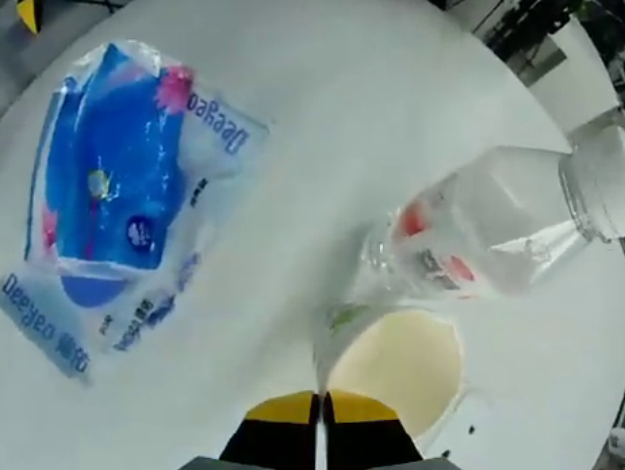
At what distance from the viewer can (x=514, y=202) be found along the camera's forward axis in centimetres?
7.9

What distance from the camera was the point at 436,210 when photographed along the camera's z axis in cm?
11.2

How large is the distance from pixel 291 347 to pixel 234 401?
0.182ft

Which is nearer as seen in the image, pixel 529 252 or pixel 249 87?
pixel 529 252

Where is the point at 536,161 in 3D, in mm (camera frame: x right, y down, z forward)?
(77, -28, 75)

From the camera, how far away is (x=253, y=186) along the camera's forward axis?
7.78 inches

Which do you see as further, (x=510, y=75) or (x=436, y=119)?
(x=510, y=75)

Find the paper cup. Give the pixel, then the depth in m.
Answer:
(407,366), 0.109 m

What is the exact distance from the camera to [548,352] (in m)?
0.231

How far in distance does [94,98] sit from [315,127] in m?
0.164

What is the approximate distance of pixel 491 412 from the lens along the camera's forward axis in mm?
200

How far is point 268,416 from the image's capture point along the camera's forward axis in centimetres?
7.9

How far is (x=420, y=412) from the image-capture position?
109 mm

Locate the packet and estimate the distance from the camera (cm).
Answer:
[123,190], 13.7 cm

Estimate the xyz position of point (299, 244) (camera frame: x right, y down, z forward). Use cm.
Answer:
(-0.9, 0.6, 19.6)

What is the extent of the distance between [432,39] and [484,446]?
1.580 ft

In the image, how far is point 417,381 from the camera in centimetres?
11.0

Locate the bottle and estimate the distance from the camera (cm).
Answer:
[502, 224], 8.2 cm

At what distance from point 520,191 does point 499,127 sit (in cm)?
28.1

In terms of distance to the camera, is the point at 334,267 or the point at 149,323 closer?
the point at 149,323
